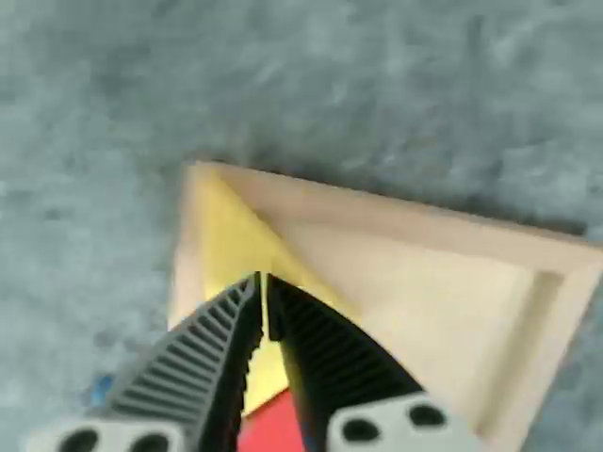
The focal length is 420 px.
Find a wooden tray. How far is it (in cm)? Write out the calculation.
Position in the image: (476, 300)
Opposite edges: (189, 181), (561, 356)
Span in pixels = sqrt((561 - 189)**2 + (356 - 181)**2) = 411 px
Real span ~ 13.4 cm
Depth = focal length * real span / span in pixels = 420 * 13.4 / 411 = 13.7 cm
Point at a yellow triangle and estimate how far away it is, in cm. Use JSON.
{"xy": [239, 226], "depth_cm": 13.0}
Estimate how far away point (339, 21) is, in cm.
11.2
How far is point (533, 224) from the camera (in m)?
0.129
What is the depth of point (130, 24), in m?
0.116
